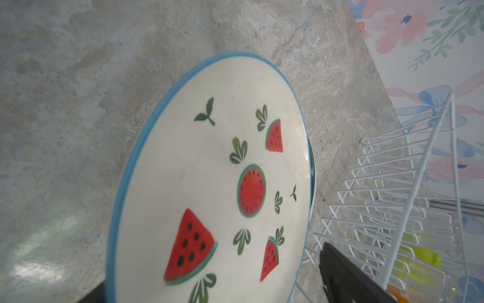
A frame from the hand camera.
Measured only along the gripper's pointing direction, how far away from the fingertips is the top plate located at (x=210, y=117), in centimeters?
4.3 centimeters
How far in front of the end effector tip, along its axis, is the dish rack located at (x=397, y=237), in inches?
1.5 inches
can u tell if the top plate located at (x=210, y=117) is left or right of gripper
Left
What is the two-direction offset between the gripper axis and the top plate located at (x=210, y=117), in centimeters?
1.6 centimeters to the left, 6.0 centimeters up
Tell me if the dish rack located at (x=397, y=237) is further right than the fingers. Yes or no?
Yes
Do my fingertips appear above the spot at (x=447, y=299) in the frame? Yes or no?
Yes
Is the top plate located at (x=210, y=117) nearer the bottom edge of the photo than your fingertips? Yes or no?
No
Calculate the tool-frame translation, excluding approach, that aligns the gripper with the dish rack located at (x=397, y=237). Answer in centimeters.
14.0 centimeters to the right, 3.7 centimeters down
